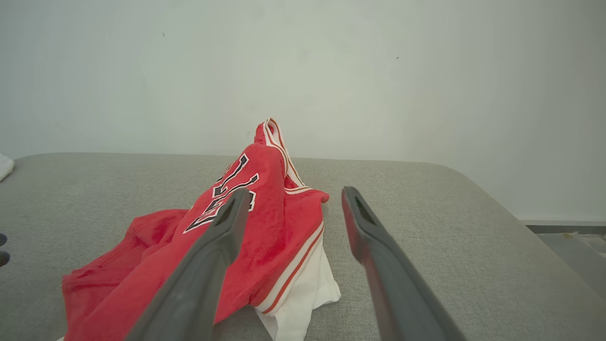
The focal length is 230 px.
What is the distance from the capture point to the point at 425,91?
598 millimetres

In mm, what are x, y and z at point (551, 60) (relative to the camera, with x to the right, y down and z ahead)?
(637, -328, 547)

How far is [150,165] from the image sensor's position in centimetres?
44.6

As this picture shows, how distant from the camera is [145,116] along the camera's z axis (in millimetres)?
647

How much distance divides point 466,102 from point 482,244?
19.26 inches

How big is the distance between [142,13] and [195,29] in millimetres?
131

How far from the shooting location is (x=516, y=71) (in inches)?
22.24

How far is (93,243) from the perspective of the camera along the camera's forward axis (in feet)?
0.873

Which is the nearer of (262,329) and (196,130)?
(262,329)

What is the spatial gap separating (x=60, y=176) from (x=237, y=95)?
41.3 cm

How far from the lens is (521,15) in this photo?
19.96 inches

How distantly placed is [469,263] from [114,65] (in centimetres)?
86.9

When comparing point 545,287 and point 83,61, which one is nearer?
point 545,287

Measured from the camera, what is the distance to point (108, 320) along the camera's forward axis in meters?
0.158

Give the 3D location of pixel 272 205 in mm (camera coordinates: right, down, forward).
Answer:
(-31, 17, 233)

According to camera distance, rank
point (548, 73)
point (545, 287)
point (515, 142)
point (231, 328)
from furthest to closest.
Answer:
point (515, 142), point (548, 73), point (545, 287), point (231, 328)

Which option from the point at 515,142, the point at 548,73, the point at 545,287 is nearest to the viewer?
the point at 545,287

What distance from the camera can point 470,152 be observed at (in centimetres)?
67.4

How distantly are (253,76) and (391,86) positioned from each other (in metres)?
0.362

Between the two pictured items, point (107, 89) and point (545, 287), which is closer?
point (545, 287)

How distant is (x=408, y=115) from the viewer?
630 mm

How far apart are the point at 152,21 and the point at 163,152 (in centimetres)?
34.3

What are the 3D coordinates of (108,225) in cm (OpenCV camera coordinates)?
(-25.4, 4.9, 29.0)
